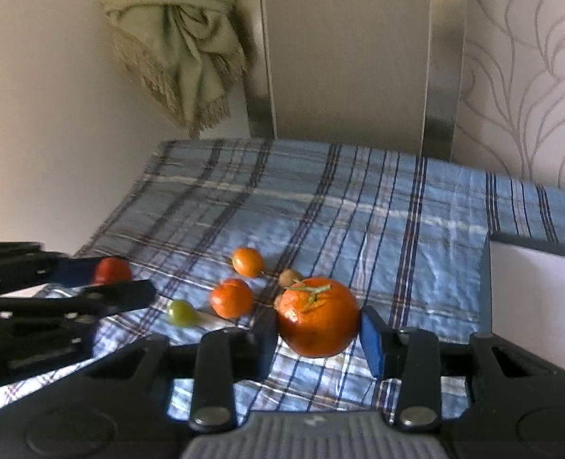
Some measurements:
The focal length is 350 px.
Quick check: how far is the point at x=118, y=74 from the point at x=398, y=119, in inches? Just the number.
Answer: 19.8
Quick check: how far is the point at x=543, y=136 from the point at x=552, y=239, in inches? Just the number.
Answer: 10.3
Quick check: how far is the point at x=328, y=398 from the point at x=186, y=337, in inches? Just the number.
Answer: 5.6
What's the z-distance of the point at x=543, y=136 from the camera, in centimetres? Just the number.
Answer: 49.4
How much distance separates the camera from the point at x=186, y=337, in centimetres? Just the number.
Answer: 31.3
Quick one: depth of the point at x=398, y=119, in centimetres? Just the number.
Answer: 56.3
